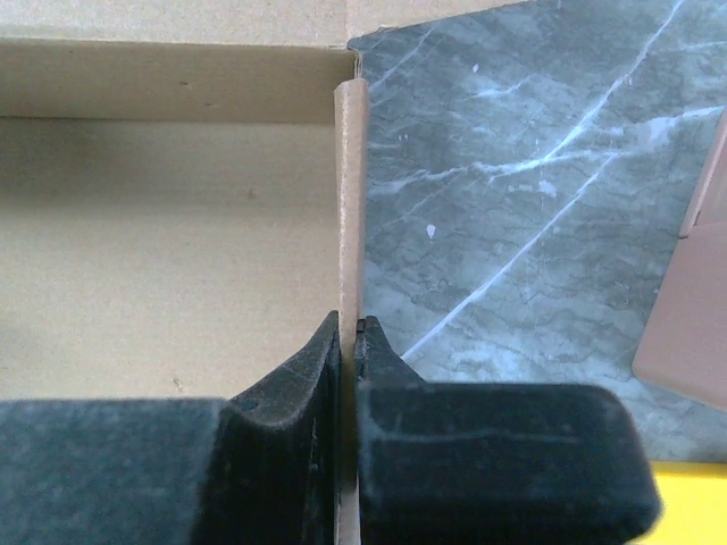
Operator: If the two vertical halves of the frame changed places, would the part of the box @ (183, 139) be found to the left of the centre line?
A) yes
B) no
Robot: B
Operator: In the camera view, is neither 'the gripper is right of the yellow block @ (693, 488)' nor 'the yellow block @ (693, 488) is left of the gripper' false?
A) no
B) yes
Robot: A
